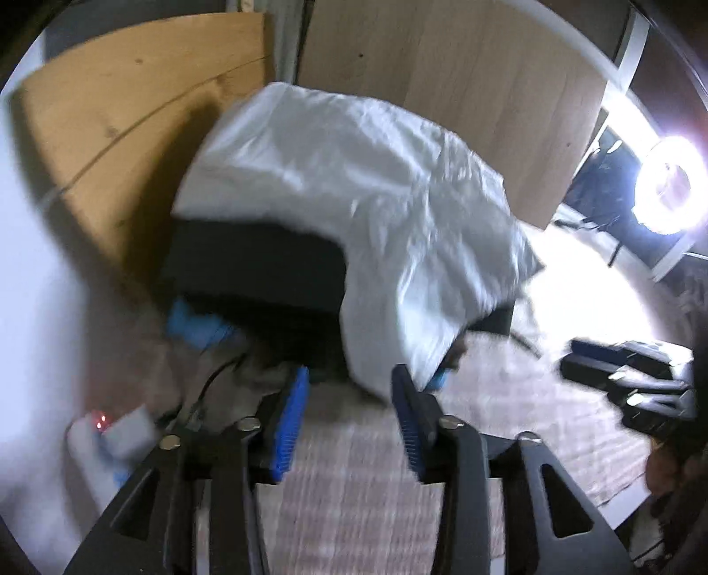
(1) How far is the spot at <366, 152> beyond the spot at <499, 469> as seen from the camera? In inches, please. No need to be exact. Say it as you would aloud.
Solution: Six inches
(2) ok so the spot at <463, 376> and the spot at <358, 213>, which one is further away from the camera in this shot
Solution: The spot at <463, 376>
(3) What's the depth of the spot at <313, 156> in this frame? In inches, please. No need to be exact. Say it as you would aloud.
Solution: Eight inches
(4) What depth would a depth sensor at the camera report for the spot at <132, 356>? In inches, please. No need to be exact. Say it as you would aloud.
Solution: Eight inches
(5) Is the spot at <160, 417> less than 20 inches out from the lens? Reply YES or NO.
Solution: YES
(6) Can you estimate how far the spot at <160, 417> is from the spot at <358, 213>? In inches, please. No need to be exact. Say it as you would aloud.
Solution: Nine inches
